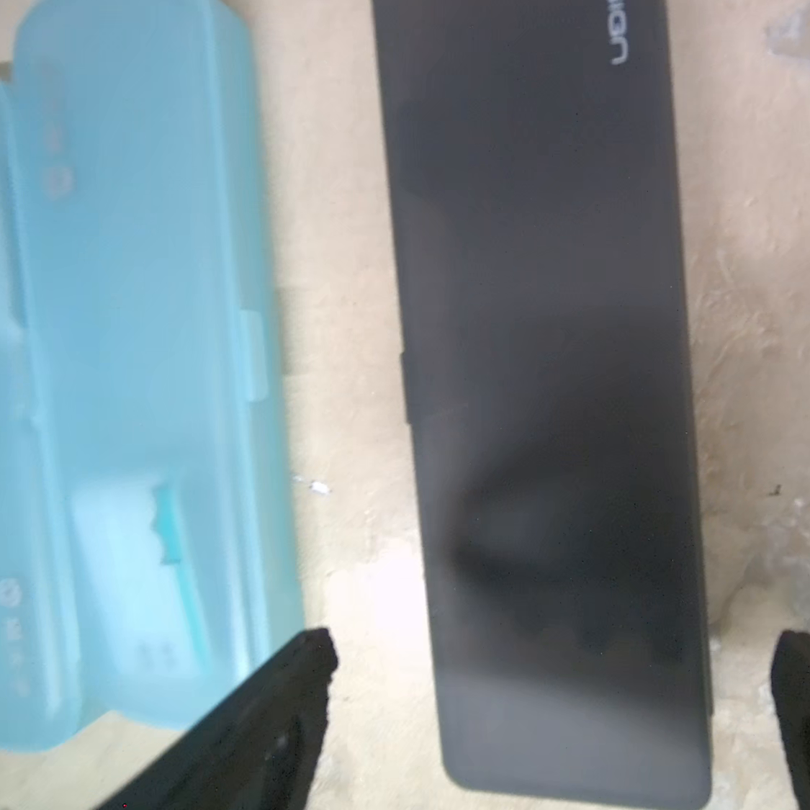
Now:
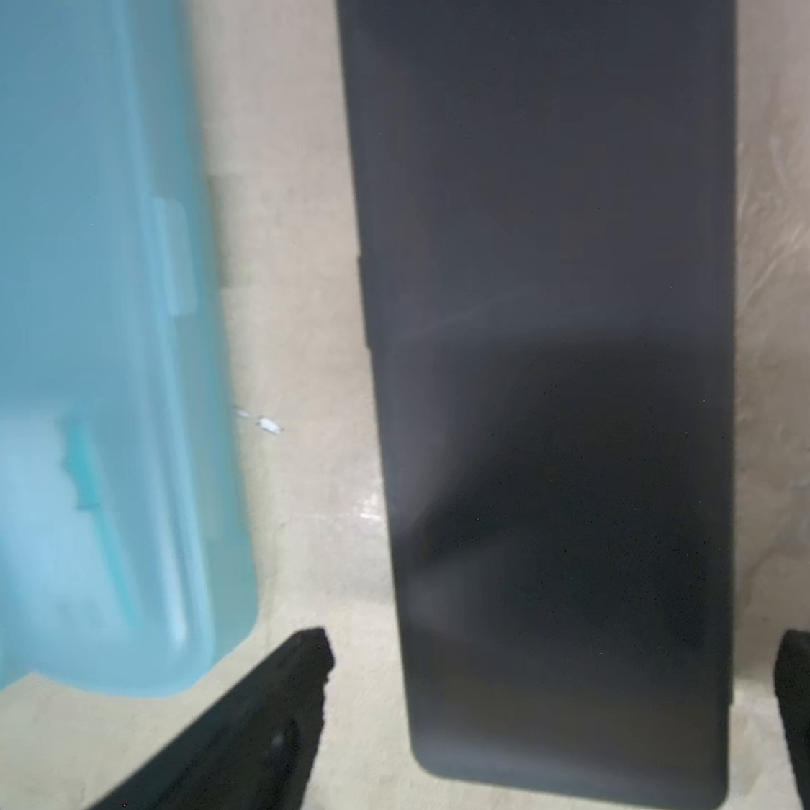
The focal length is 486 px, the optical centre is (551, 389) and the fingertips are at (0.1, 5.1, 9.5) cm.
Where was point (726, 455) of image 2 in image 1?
[688, 488]
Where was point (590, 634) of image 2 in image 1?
[591, 657]
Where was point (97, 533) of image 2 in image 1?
[177, 584]
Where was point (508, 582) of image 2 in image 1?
[521, 612]
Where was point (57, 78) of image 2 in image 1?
[171, 221]
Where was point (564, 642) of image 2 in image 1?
[570, 665]
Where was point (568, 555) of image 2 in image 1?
[571, 589]
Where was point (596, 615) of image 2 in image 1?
[595, 640]
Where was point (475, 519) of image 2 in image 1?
[492, 560]
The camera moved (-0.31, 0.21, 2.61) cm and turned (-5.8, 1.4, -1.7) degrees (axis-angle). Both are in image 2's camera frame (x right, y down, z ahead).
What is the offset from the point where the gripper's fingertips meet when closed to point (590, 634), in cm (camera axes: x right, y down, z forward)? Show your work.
Match in image 1: (591, 657)
Lens distortion: small, but non-square pixels can throw off triangulation
Depth by eye ≈ 10.4 cm
Right of the camera ≈ 0.8 cm
Down from the camera ≈ 4.9 cm
From the fingertips = (right, down, depth) − fingertips = (0.8, 4.9, 10.4) − (0.1, 5.1, 9.5) = (0.7, -0.2, 0.9) cm
Would closing now pinch that exact spot? maybe
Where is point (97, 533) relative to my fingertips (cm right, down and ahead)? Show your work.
Match in image 1: (177, 584)
Lens distortion: small
With the camera's turn undone = (177, 584) rotated by (5.8, -1.4, 1.7) degrees = (166, 521)
Disparity in x = 166 − 97 = 69 px
Pixels from centre = 166 − 551 = -385 px
Depth = (focal length × move right − pixels from centre × move ahead) ÷ disparity = (486 × (-0.31) − (-385) × 2.61) ÷ 69 = (-150.66 − (-1004.85)) ÷ 69 = 854.19 ÷ 69 = 12.4 cm
Right of the camera ≈ -11.6 cm
Down from the camera ≈ 3.4 cm
From the fingertips = (right, down, depth) − fingertips = (-11.6, 3.4, 12.4) − (0.1, 5.1, 9.5) = (-11.7, -1.7, 2.9) cm
Would closing now pinch that exact spot? no
